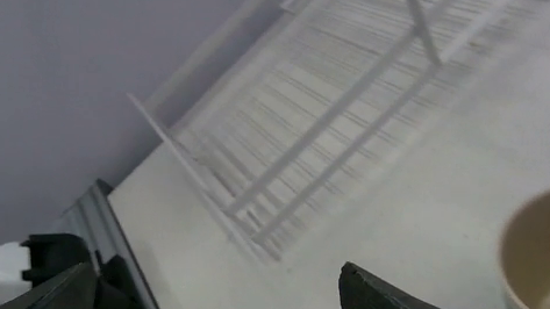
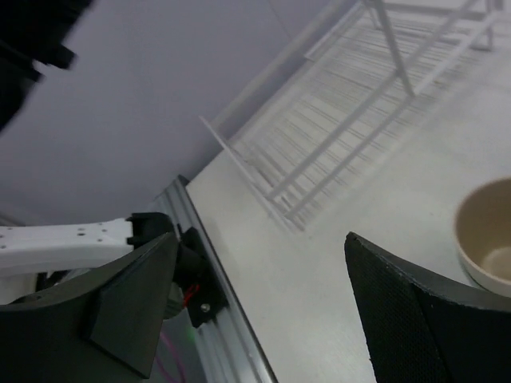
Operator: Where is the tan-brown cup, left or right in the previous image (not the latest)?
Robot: right
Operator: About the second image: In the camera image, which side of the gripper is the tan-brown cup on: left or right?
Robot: right
